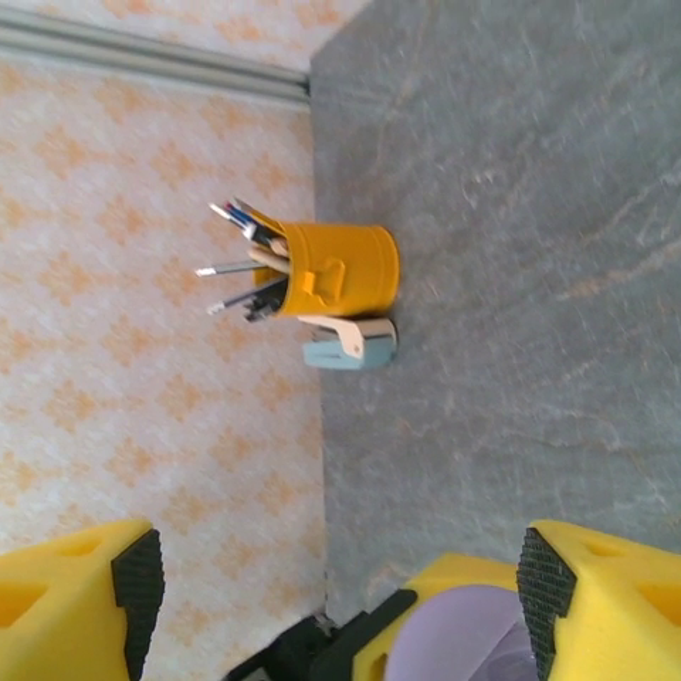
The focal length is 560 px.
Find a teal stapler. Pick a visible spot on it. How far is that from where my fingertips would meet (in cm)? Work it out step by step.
Where the fingertips would meet: at (339, 544), depth ~ 9.3 cm
Teal stapler: at (346, 344), depth ~ 55.2 cm
Forward = object depth - fingertip depth = 55.2 - 9.3 = 45.9 cm
Right of the fingertips ~ 0.9 cm
Down from the fingertips ~ -2.7 cm
Total distance = sqrt(forward**2 + right**2 + down**2) = sqrt(45.9**2 + 0.9**2 + (-2.7)**2) = 46.0 cm
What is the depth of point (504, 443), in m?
0.429
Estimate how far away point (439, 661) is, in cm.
12.9
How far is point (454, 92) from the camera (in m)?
0.462
